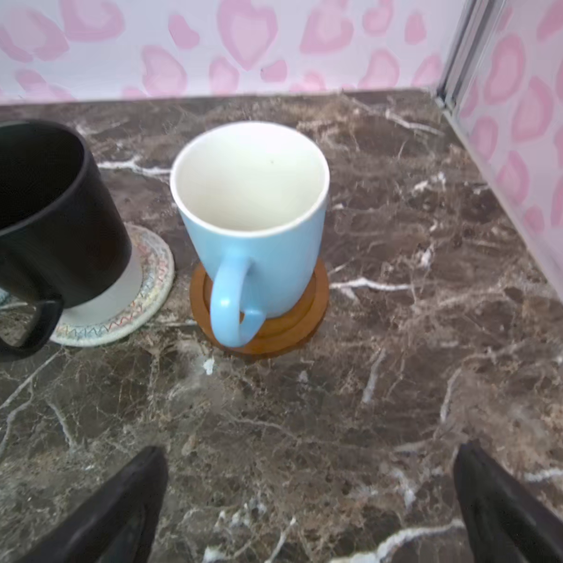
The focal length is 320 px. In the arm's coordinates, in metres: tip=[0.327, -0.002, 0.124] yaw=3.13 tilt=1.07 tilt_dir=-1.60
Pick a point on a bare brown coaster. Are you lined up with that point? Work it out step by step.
Bare brown coaster: at (287, 331)
Where the gripper would land if it went straight down: (300, 487)
Offset right in the image ~ -0.010 m
Offset up in the image ~ 0.091 m
Image right, in the arm's axes = (cos(yaw), sin(yaw)) = (cos(3.13), sin(3.13)) = (-1.000, 0.012)
Image up, in the arm's axes = (-sin(yaw), cos(yaw)) = (-0.012, -1.000)
Move = offset right * image right + offset up * image up = -0.010 * (-1.000, 0.012) + 0.091 * (-0.012, -1.000) = (0.009, -0.091) m
Target = tip + move = (0.327, -0.002) + (0.009, -0.091) = (0.336, -0.093) m
Distance to move = sqrt(0.009**2 + (-0.091)**2) = 0.091 m
Lined up (within 0.02 m)? 0.091 >= 0.02, so no
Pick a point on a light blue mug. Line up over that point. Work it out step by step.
Light blue mug: at (250, 174)
Where the gripper would land if it went straight down: (300, 487)
Offset right in the image ~ -0.034 m
Offset up in the image ~ 0.159 m
Image right, in the arm's axes = (cos(yaw), sin(yaw)) = (cos(3.13), sin(3.13)) = (-1.000, 0.012)
Image up, in the arm's axes = (-sin(yaw), cos(yaw)) = (-0.012, -1.000)
Move = offset right * image right + offset up * image up = -0.034 * (-1.000, 0.012) + 0.159 * (-0.012, -1.000) = (0.032, -0.159) m
Target = tip + move = (0.327, -0.002) + (0.032, -0.159) = (0.359, -0.161) m
Distance to move = sqrt(0.032**2 + (-0.159)**2) = 0.162 m
Already lined up (within 0.02 m)? 0.162 >= 0.02, so no
